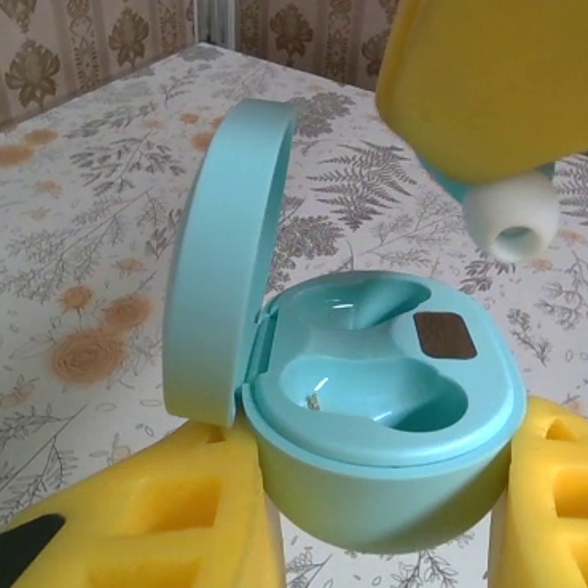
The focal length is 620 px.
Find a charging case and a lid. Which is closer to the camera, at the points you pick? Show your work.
Charging case: at (375, 383), depth ≈ 8.7 cm
Lid: at (227, 236), depth ≈ 6.4 cm
Depths: 6.4 < 8.7
Closer to the camera: lid
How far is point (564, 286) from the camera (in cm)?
49.8
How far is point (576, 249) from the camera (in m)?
0.542
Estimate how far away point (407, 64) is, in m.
0.068
